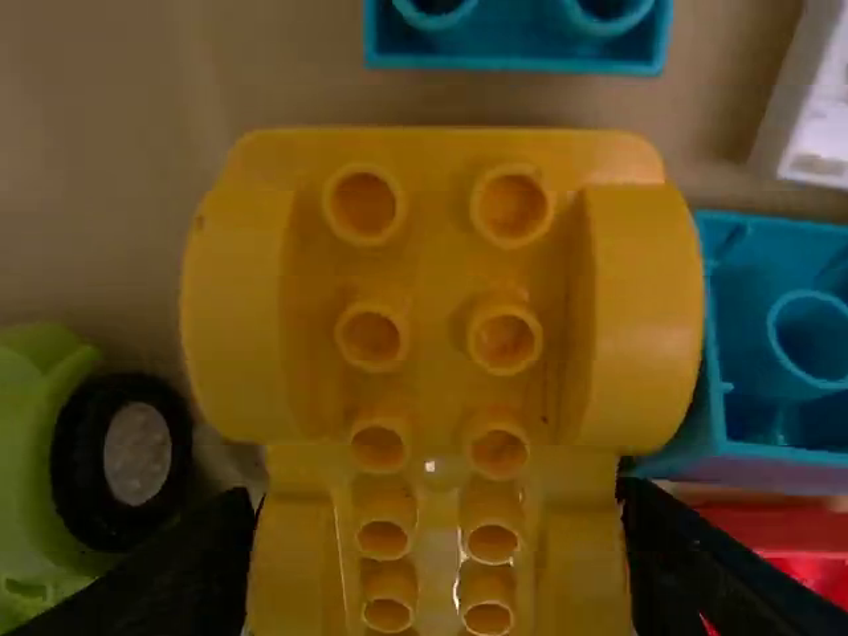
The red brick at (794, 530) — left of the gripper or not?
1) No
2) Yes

1

